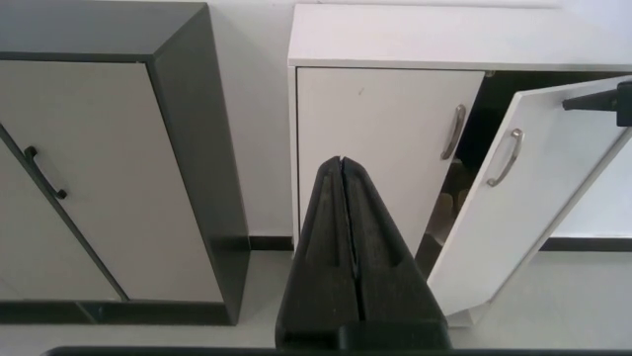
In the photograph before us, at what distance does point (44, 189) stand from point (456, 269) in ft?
2.501

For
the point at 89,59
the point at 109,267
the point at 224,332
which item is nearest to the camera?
the point at 89,59

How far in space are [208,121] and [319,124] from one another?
0.888 ft

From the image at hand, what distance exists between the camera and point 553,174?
50.9 cm

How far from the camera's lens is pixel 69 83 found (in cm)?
43.9

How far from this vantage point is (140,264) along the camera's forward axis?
722 mm

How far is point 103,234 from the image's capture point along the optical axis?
2.142 feet

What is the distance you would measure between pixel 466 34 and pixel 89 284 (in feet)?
3.110

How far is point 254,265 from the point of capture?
3.551 feet

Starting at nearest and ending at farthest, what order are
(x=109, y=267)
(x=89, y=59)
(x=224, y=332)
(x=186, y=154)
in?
(x=89, y=59), (x=186, y=154), (x=109, y=267), (x=224, y=332)

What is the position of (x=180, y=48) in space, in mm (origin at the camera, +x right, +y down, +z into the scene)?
(-200, -199, 498)

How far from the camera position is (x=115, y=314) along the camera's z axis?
937mm

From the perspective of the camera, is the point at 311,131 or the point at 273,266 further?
the point at 273,266

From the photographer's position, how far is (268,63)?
70.3cm

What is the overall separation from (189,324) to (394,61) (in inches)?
35.26

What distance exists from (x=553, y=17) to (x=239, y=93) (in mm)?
635

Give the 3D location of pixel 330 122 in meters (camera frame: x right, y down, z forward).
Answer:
(0.025, -0.084, 0.471)

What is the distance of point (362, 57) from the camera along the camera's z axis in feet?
1.360

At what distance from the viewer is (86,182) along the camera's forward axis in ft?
1.829

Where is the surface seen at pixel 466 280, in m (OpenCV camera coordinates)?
(0.324, 0.210, 0.689)

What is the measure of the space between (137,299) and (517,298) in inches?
42.97

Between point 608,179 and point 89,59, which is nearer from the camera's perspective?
point 89,59

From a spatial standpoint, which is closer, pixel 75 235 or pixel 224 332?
pixel 75 235
